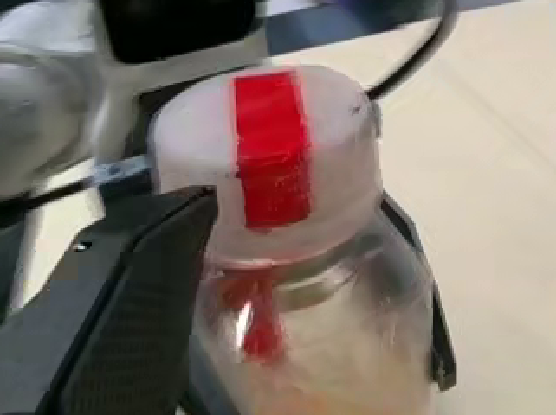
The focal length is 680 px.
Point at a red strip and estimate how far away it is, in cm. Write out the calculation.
Position in the image: (272, 137)
Edges: (238, 152), (309, 148)
Size in pixels = √((309 − 238)² + (152 − 148)²) = 71 px
Real size ≈ 1.2 cm
Depth = focal length × real size ÷ size in pixels = 680 × 1.2 ÷ 71 = 11.5 cm
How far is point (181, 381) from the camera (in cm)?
8.4
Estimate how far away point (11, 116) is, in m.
0.236
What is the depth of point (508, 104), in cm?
57.2
